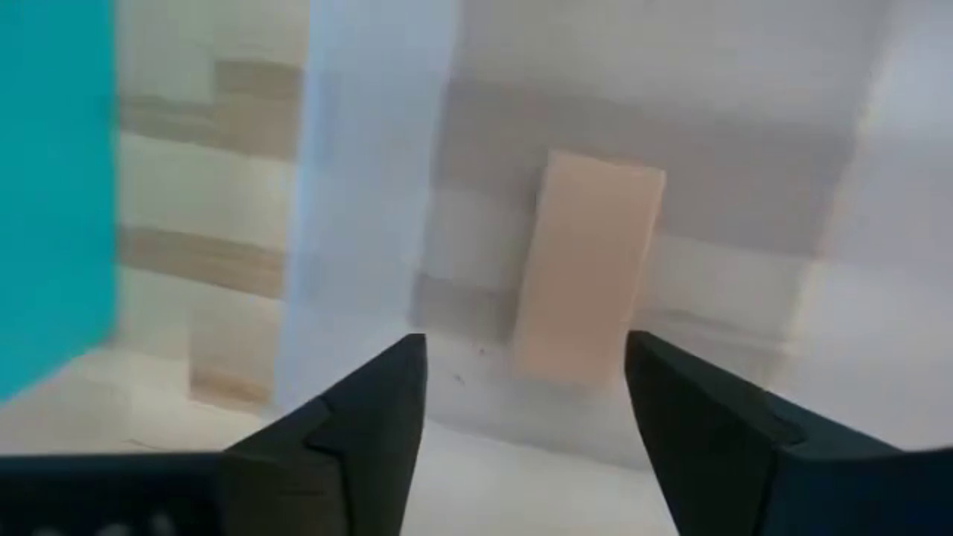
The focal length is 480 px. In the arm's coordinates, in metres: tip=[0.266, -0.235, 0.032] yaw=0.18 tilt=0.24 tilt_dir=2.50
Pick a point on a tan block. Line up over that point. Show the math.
Tan block: pixel (585, 268)
Going straight down, the gripper lands at: (540, 317)
Error right in the picture ≈ 0.012 m
Error up in the picture ≈ 0.015 m
Picture right, in the arm's axes = (cos(yaw), sin(yaw)) = (cos(0.18), sin(0.18)) = (0.984, 0.179)
Picture up, in the arm's axes = (-sin(yaw), cos(yaw)) = (-0.179, 0.984)
Move = error right × picture right + error up × picture up = 0.012 × (0.984, 0.179) + 0.015 × (-0.179, 0.984) = (0.009, 0.017) m
Goal = tip + move = (0.266, -0.235) + (0.009, 0.017) = (0.275, -0.218) m
Length of the move = √(0.009² + 0.017²) = 0.019 m
Lined up before moving (within 0.02 m)? 0.019 < 0.02, so yes
